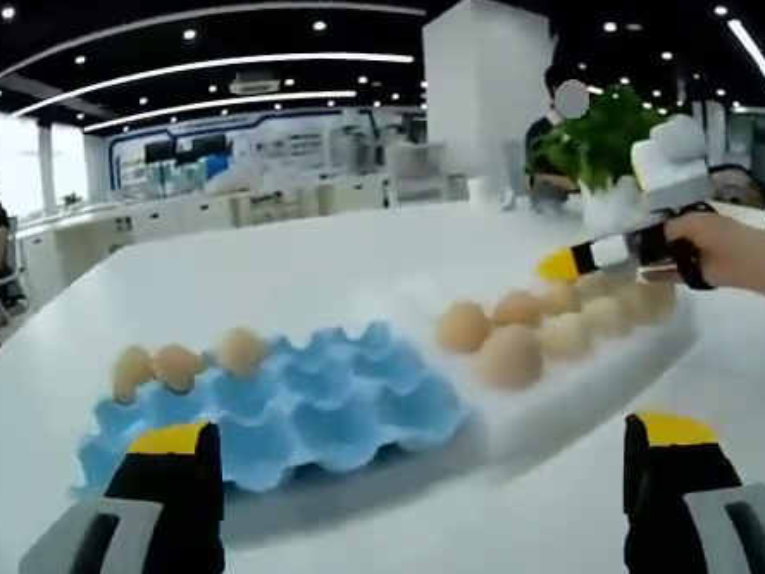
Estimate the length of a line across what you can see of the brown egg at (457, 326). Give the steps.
Physical size ≈ 4.0 cm
Opposite edges: (436, 326), (491, 326)
Size in the image = 491 − 436 = 55 px
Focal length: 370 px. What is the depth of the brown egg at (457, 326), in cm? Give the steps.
Depth = focal length × physical size ÷ size in the image = 370 × 4.0 ÷ 55 = 26.9 cm
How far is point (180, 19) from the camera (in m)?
2.90
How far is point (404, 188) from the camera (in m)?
2.98
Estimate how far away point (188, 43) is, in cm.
355.3
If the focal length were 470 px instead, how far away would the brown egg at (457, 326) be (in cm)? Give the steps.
Depth = focal length × physical size ÷ size in the image = 470 × 4.0 ÷ 55 = 34.2 cm
